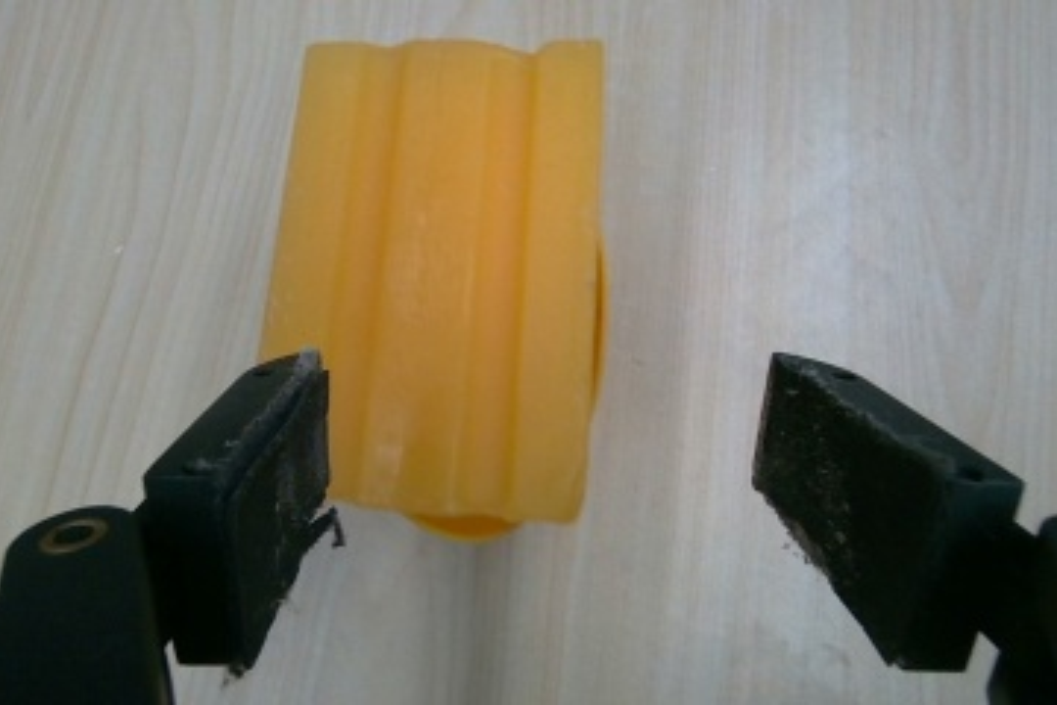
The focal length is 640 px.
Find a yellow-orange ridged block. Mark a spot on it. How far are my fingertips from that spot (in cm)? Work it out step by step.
Where the fingertips would meet: at (541, 395), depth: about 11.4 cm
Yellow-orange ridged block: at (438, 280), depth: about 13.4 cm
Forward = object depth - fingertip depth = 13.4 - 11.4 = 2.0 cm
Right of the fingertips: about -2.0 cm
Down from the fingertips: about -2.3 cm
Total distance = sqrt(forward^2 + right^2 + down^2) = sqrt(2.0^2 + (-2.0)^2 + (-2.3)^2) = 3.6 cm
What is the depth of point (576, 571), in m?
0.201
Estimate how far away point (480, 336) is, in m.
0.131
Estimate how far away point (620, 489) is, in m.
0.205
